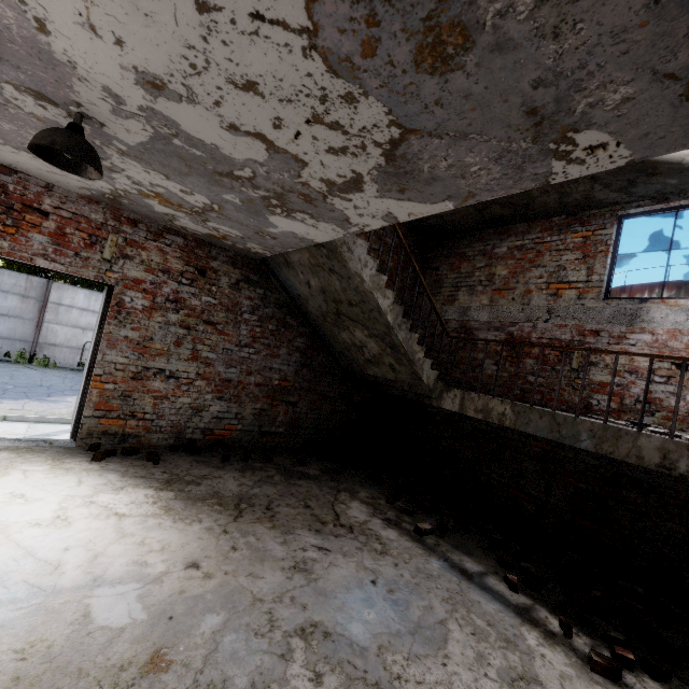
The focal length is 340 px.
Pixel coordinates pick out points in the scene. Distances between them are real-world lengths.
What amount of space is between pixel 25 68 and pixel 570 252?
678cm

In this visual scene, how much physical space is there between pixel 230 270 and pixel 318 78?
4.21 meters

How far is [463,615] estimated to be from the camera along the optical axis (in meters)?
2.88

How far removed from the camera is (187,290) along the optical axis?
5.19 metres

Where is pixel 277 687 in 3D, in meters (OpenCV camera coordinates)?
(-0.38, 1.92, 1.93)

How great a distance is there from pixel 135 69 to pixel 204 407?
4520 millimetres

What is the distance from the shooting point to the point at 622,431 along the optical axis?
351cm

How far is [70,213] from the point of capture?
14.1 feet

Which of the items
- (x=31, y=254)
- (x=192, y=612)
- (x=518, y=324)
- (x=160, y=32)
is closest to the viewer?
(x=160, y=32)

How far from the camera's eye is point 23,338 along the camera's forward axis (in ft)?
49.2

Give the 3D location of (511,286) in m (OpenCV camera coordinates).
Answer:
(3.12, -1.07, 6.41)

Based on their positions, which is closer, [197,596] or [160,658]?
[160,658]

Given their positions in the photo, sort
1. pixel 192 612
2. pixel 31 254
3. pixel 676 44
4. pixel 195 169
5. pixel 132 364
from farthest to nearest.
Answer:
pixel 132 364, pixel 31 254, pixel 195 169, pixel 192 612, pixel 676 44

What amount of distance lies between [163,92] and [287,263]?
3.28 m

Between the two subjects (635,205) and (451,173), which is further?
(635,205)

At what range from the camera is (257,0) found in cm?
138

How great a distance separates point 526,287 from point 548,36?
553cm

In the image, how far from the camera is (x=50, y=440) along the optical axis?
4551mm

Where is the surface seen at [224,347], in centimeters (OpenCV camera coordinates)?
(-195, 4, 560)

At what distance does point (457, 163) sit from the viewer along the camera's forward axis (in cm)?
212

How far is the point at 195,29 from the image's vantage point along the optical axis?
158 centimetres

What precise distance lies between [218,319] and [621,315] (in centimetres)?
608

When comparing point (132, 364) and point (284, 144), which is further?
point (132, 364)
